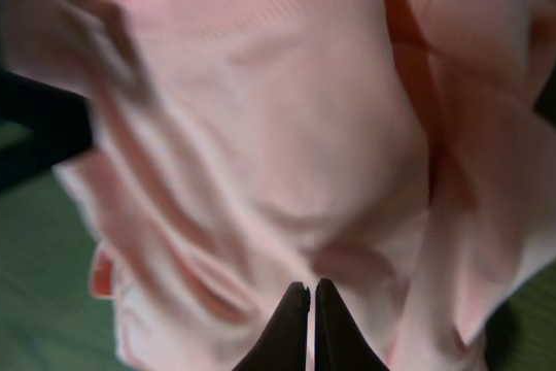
Query: Before grasping the pink garment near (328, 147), what lateral and vertical alignment move is needed? (Unit: mm)
Result: right: 6 mm, up: 33 mm
Query: Report the distance the pink garment lies ahead of the fingertips along the gripper's heading. (Unit: mm)
Result: about 43 mm
